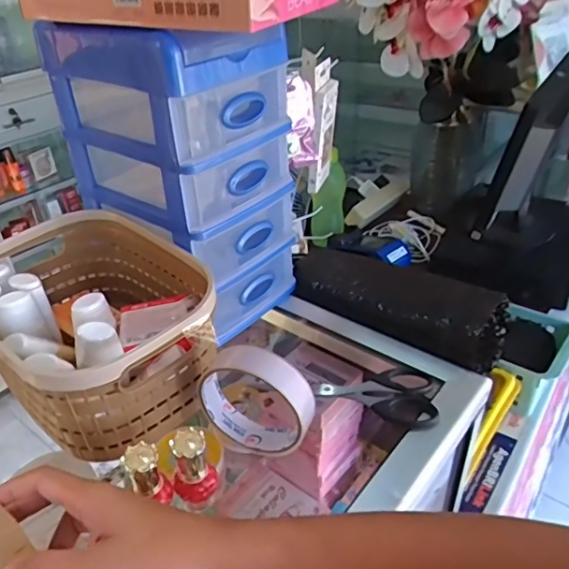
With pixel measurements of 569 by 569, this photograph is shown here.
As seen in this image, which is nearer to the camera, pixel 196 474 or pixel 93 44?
pixel 196 474

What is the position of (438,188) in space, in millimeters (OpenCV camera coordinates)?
(336, -210, 1188)

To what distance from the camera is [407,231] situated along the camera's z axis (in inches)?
44.28

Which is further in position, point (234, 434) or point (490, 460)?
point (490, 460)

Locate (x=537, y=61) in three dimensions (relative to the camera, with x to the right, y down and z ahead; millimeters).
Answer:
(540, -477, 1171)

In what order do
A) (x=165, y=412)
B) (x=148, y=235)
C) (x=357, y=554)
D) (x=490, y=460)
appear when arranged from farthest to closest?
(x=490, y=460)
(x=148, y=235)
(x=165, y=412)
(x=357, y=554)

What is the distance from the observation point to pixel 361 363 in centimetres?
51.7

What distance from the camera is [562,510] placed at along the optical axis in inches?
57.85

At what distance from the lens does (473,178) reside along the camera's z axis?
1.207 metres

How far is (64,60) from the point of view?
0.429 m

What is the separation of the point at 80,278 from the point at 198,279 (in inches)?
6.36

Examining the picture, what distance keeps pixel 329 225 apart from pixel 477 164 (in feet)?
1.203

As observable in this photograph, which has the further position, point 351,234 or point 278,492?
point 351,234

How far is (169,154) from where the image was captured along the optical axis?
405 mm

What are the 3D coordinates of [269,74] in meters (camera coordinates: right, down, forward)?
(-0.013, -0.180, 0.460)

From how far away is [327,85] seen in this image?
632 millimetres

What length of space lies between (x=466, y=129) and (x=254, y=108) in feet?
2.735

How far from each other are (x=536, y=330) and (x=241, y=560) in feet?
2.129

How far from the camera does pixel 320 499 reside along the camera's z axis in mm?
561

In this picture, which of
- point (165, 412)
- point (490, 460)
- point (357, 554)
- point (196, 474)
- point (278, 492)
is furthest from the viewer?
point (490, 460)

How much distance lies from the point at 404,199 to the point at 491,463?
0.766 metres

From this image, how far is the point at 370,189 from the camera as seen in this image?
4.056 feet

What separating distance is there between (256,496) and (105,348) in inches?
11.13
